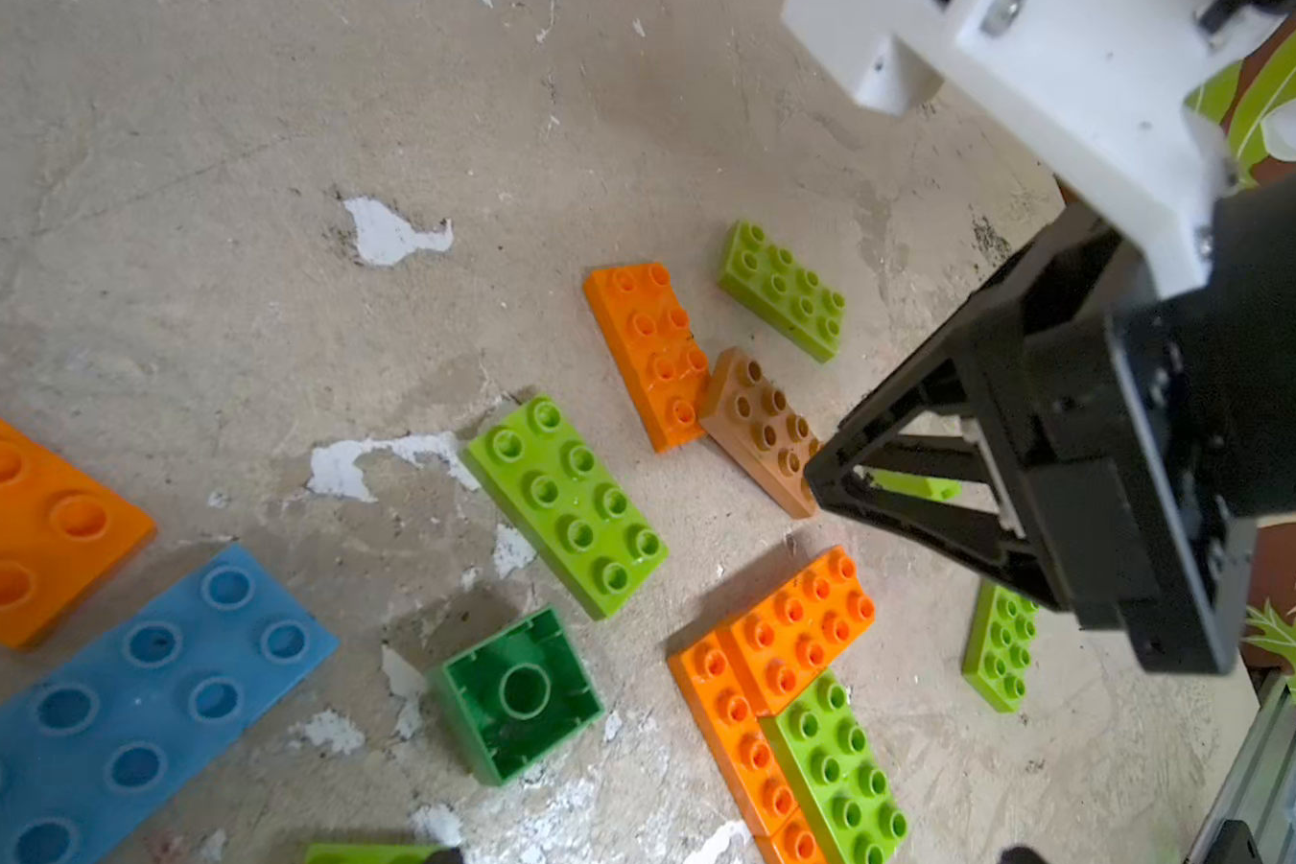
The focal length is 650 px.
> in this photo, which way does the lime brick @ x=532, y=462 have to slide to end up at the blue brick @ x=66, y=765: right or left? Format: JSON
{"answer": "left"}
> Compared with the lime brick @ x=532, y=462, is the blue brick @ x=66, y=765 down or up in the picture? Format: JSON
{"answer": "down"}
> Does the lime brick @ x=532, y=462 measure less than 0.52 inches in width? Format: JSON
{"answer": false}
